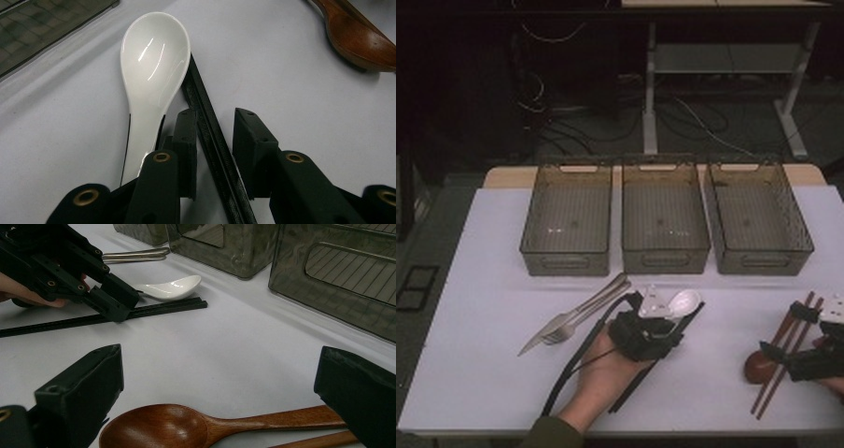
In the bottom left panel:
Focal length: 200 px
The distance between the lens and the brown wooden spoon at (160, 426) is 0.130 metres.
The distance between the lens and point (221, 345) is 0.182 metres.
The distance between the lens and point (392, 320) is 0.153 metres.
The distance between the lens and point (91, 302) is 0.198 metres.
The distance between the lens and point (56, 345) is 0.208 metres.
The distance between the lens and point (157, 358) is 0.181 metres.
